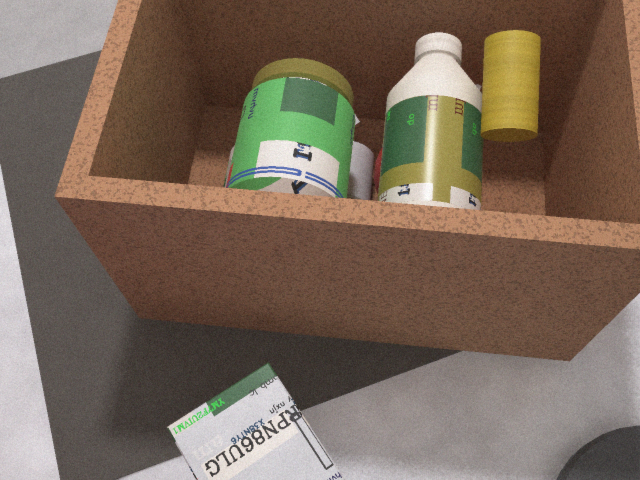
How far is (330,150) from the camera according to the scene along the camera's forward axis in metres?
0.398

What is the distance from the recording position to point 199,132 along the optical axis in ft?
1.852

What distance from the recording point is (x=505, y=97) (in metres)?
0.398

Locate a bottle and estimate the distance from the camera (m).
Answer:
(433, 131), 0.401 m

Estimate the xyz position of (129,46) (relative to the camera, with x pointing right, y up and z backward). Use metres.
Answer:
(-0.106, 0.108, -0.391)

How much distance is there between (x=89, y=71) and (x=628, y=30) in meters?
0.424

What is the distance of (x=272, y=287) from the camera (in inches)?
16.48

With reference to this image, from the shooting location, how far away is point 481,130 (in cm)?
41.1

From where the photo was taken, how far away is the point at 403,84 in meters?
0.423

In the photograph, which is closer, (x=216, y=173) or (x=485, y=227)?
(x=485, y=227)

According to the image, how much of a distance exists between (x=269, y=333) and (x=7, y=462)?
18.8 centimetres

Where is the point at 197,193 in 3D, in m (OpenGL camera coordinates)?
(-0.060, 0.023, -0.345)

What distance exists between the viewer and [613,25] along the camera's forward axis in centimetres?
40.9

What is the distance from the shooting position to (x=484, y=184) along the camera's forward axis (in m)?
0.538

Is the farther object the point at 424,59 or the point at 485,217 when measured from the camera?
the point at 424,59

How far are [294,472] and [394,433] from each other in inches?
4.87

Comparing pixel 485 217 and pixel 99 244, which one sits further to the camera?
pixel 99 244

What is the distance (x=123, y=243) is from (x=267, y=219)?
0.094 metres
